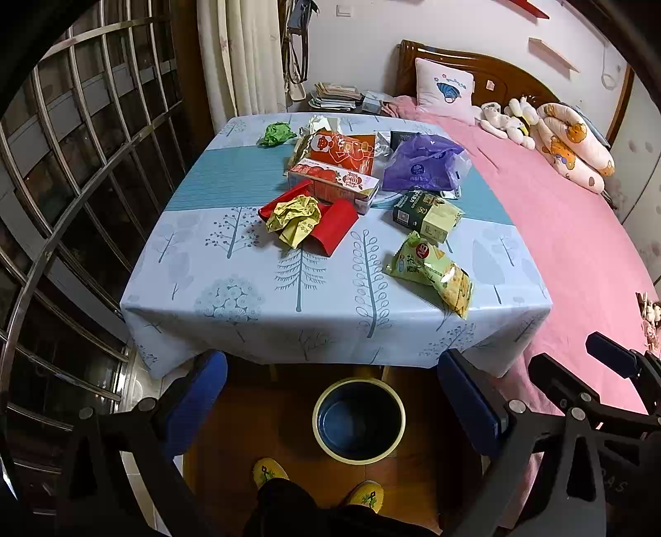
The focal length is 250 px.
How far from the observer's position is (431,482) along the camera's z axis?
0.630 metres

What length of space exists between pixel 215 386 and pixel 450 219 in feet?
1.108

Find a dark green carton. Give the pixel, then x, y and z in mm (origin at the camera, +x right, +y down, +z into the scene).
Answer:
[426, 215], at (135, -89, 330)

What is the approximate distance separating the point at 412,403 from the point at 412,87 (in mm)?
1657

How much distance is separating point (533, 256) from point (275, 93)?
1131 mm

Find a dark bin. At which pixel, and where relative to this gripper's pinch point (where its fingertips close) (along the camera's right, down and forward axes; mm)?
(358,419), offset (99, 443, 636)

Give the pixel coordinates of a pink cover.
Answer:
(570, 248)

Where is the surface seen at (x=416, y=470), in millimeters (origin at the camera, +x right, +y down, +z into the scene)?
(303, 667, 663)

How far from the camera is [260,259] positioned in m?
0.320

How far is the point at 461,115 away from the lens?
1.073 m

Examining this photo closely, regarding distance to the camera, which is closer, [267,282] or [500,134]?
[267,282]

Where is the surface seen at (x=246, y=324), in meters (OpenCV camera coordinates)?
(-0.098, 0.054, 0.286)

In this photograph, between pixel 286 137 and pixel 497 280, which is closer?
pixel 497 280

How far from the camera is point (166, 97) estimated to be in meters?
0.562

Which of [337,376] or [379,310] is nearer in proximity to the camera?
[379,310]

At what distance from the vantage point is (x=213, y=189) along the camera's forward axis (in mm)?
411

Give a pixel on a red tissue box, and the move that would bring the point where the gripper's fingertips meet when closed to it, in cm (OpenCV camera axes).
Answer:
(335, 184), offset (0.8, -17.4, 22.5)

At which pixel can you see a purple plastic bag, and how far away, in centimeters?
(422, 163), 36.9 centimeters

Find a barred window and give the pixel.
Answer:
(83, 165)

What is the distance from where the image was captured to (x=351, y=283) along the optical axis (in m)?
0.303

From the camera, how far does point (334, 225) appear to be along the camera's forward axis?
0.329 metres

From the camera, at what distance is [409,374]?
86.5cm

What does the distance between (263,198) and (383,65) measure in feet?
4.879
